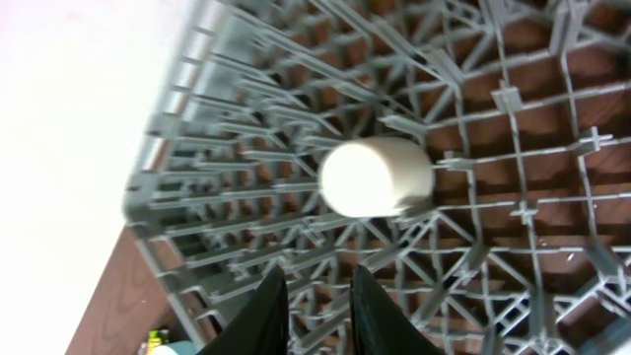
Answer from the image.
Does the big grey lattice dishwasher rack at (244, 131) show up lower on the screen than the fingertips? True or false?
false
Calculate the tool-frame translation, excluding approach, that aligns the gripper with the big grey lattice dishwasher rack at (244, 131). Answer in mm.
95 mm left / 53 mm down
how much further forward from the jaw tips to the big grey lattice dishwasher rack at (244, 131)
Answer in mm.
about 344 mm
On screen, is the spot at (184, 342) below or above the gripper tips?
below
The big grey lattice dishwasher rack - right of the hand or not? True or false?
false
